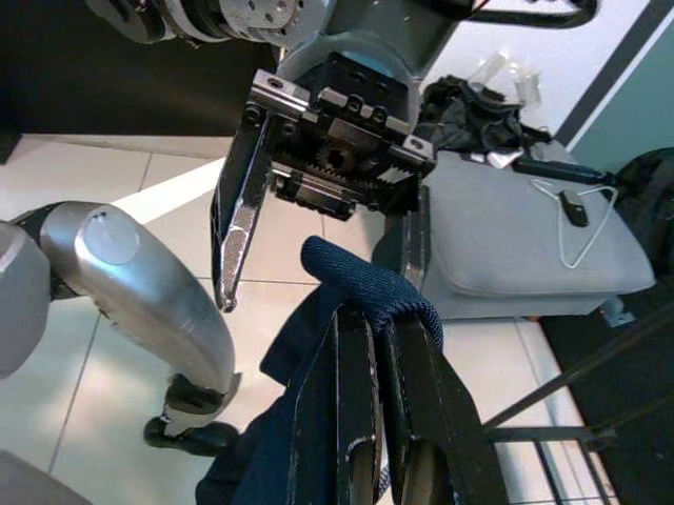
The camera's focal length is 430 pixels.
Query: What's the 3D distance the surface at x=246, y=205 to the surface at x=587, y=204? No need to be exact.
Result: About 108 centimeters.
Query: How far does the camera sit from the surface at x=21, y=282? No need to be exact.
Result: About 32 centimeters.
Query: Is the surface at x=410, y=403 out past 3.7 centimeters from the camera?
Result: Yep.
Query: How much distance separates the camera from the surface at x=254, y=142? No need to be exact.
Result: About 15 centimeters.
